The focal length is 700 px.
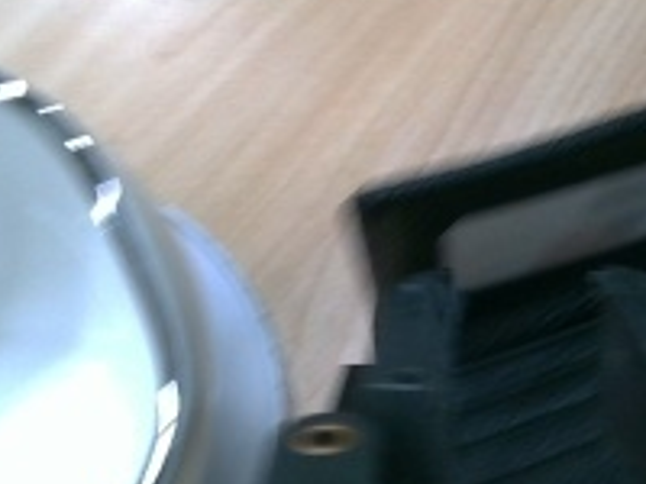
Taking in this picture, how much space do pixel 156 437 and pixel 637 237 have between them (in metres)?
0.122

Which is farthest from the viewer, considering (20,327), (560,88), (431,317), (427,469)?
(560,88)

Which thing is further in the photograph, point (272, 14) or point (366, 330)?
point (272, 14)

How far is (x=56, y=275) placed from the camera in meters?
0.192

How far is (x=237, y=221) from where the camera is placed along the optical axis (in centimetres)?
22.7

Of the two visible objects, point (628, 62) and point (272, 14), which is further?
point (272, 14)

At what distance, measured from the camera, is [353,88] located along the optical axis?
24.6 cm

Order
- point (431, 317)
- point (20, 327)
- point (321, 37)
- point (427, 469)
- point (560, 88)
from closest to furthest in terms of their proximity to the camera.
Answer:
point (427, 469), point (431, 317), point (20, 327), point (560, 88), point (321, 37)

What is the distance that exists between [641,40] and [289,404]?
0.573 feet

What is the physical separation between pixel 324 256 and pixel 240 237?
27mm

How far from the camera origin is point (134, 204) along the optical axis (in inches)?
5.12

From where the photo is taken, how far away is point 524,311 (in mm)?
185

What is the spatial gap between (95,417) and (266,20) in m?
0.152

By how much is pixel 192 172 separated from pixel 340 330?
7.5 cm

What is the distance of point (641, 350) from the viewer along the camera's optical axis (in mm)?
80

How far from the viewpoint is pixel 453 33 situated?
0.823ft

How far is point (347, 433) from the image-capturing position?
0.237 feet

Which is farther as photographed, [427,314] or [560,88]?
[560,88]

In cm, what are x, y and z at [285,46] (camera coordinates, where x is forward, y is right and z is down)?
(25.8, -1.2, -6.8)

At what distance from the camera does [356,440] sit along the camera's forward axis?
71 mm

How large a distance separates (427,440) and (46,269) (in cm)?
14.3

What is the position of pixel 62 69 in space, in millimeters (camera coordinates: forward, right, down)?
(267, -87, -59)

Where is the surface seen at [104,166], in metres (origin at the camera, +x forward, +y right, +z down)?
(0.130, -0.036, -0.013)
